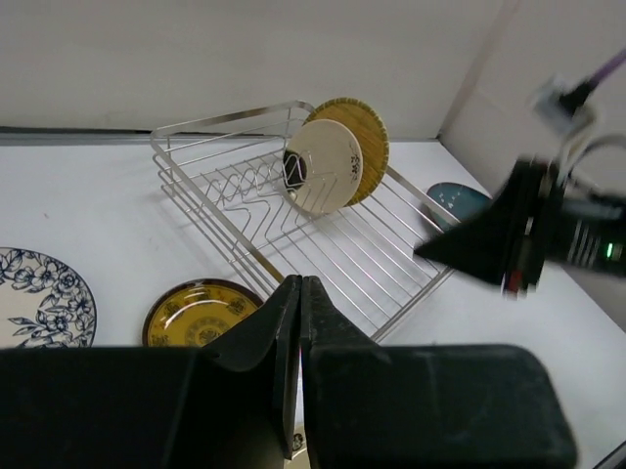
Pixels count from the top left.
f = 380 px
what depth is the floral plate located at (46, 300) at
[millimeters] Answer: Around 410 millimeters.
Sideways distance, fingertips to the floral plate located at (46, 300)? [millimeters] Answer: Left 285 millimeters.
